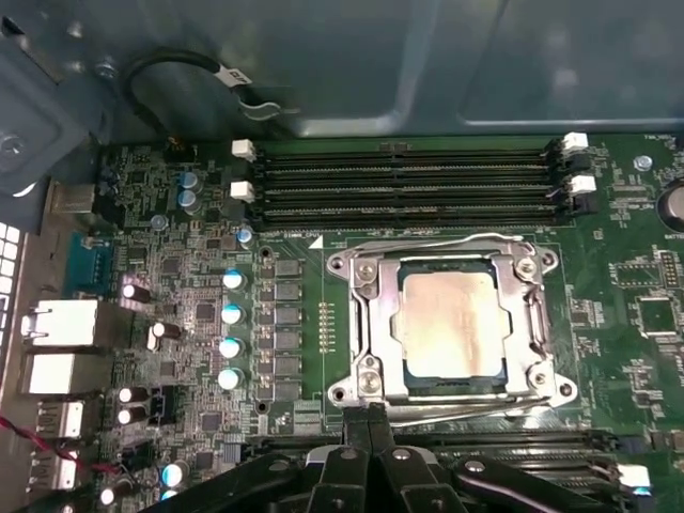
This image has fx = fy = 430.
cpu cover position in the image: (x=524, y=322)
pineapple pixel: not in view
